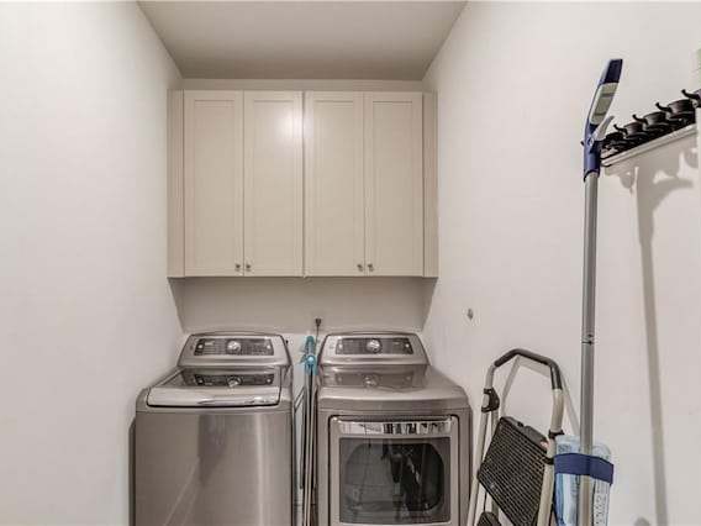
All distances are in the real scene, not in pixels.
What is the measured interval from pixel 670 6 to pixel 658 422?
81 cm

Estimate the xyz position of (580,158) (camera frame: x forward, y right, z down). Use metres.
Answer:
(1.10, 0.59, -0.27)

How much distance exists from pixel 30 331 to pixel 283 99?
163 centimetres

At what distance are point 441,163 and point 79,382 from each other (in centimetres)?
184

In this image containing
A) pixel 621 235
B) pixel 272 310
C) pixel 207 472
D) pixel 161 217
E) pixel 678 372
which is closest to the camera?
pixel 678 372

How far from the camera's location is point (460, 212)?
192cm

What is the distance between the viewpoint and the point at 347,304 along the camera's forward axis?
251 cm

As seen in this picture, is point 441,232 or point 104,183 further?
point 441,232

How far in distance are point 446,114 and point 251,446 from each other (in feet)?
5.85

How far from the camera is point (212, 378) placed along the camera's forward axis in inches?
81.5

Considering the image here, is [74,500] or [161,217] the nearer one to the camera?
[74,500]

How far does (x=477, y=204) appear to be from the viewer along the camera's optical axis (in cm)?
174

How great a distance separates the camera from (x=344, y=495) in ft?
5.78

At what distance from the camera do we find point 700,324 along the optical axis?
0.77m

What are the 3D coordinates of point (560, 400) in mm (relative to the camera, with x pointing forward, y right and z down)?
(1078, 530, 348)

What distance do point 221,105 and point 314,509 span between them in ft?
6.70

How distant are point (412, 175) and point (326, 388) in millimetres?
1192

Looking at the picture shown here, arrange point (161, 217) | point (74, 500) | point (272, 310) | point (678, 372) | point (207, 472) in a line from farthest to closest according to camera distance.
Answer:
point (272, 310) → point (161, 217) → point (207, 472) → point (74, 500) → point (678, 372)

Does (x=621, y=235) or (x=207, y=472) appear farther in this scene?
(x=207, y=472)

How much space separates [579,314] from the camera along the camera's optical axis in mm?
1093

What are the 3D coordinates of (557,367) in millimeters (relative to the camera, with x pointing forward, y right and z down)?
(1155, 558, 282)

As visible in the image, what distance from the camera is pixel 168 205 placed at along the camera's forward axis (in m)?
2.14

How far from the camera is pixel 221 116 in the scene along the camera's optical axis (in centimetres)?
218
